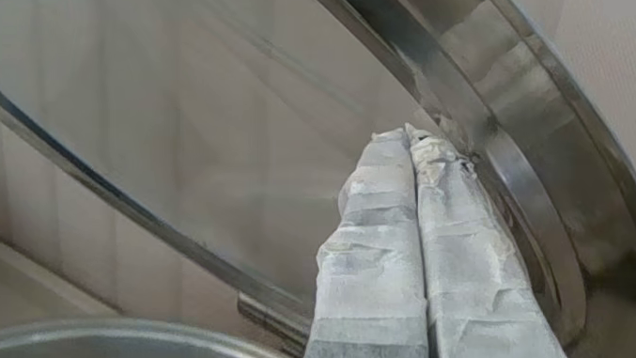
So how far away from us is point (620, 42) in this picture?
roughly 25.9 centimetres
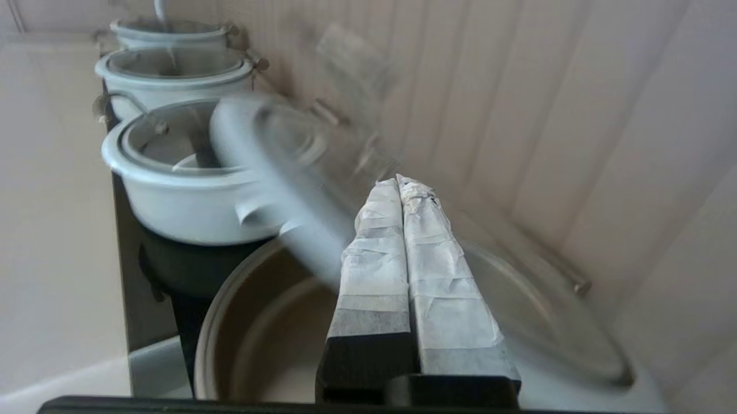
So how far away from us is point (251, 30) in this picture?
roughly 114.5 centimetres
